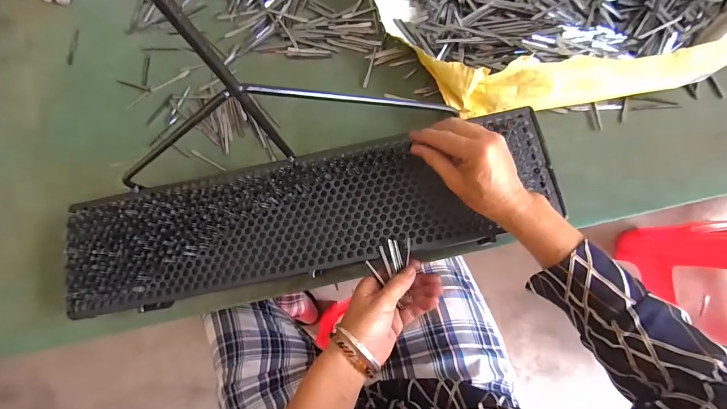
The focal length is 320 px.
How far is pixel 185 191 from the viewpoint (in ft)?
1.315

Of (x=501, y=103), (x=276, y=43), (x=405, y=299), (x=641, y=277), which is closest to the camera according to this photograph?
(x=405, y=299)

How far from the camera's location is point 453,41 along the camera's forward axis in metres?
0.455

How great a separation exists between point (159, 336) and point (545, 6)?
130.4 centimetres

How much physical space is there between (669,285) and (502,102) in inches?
31.72

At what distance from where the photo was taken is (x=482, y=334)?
0.451 metres

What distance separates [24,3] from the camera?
0.561 meters

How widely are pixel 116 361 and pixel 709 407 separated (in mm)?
1387

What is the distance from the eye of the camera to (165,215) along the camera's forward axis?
0.395m

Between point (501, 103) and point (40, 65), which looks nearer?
point (501, 103)

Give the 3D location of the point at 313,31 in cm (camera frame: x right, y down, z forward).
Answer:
(-7.9, -27.4, 50.8)

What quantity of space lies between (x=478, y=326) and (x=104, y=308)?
0.495 metres

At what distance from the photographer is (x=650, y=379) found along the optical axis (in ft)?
0.878

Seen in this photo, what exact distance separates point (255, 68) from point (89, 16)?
0.326 m

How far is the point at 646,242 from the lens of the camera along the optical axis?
0.898 meters

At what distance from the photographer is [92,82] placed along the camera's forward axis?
1.763 ft

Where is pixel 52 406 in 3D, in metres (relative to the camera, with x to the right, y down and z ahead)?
(-1.061, 0.690, 1.092)

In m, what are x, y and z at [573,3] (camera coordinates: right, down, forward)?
(0.296, -0.284, 0.450)

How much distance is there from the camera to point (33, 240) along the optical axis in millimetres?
488

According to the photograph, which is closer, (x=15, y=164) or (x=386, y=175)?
(x=386, y=175)

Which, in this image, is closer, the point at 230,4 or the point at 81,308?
the point at 81,308

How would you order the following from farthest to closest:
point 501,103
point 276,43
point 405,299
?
1. point 276,43
2. point 501,103
3. point 405,299

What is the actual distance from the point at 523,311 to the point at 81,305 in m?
1.037
